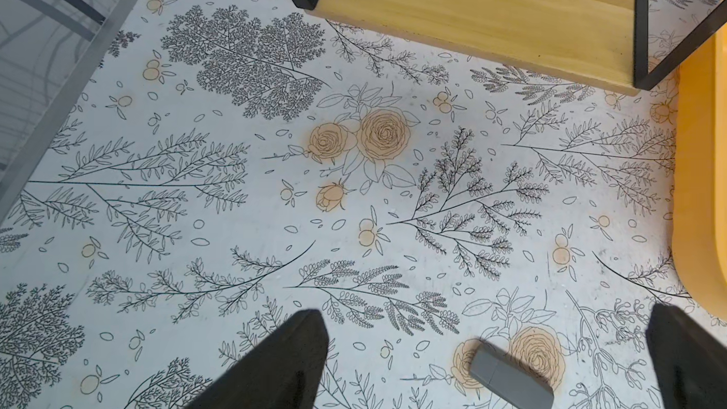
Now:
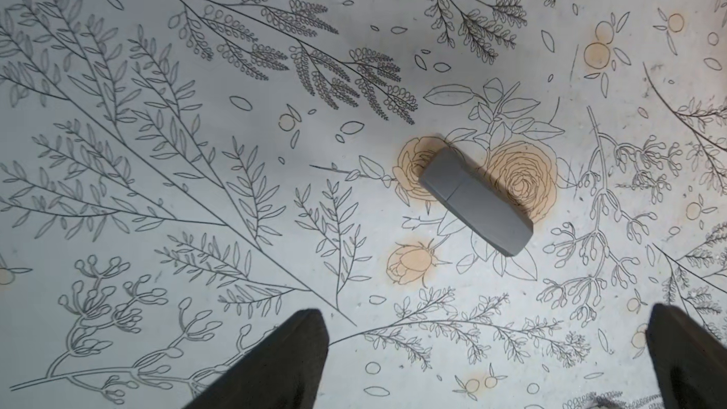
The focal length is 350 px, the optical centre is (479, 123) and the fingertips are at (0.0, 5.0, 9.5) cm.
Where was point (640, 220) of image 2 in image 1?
[634, 368]
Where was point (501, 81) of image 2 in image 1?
[506, 289]
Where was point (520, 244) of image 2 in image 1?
out of view
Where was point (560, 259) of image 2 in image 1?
out of view
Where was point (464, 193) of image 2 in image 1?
[499, 376]
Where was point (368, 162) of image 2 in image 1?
[435, 367]
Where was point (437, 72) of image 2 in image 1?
[467, 294]
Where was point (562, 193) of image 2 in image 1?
[568, 359]
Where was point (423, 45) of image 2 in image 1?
[456, 280]
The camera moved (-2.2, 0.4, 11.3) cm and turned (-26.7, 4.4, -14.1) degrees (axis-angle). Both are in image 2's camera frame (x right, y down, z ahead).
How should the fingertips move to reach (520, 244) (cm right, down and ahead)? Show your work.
In image 1: out of view, so can't triangulate
Depth by eye ≈ 14.9 cm
Right of the camera ≈ 1.8 cm
Down from the camera ≈ 4.8 cm
Offset = (right, down, depth) − fingertips = (1.8, 4.8, 14.9) − (0.0, 5.0, 9.5) = (1.8, -0.2, 5.4) cm
Is that point where the fingertips would close? no
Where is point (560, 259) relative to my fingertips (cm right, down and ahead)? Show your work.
In image 1: out of view, so can't triangulate
Depth by eye ≈ 16.4 cm
Right of the camera ≈ 3.8 cm
Down from the camera ≈ 6.0 cm
Offset = (right, down, depth) − fingertips = (3.8, 6.0, 16.4) − (0.0, 5.0, 9.5) = (3.8, 1.0, 6.9) cm
Is that point where the fingertips would close? no
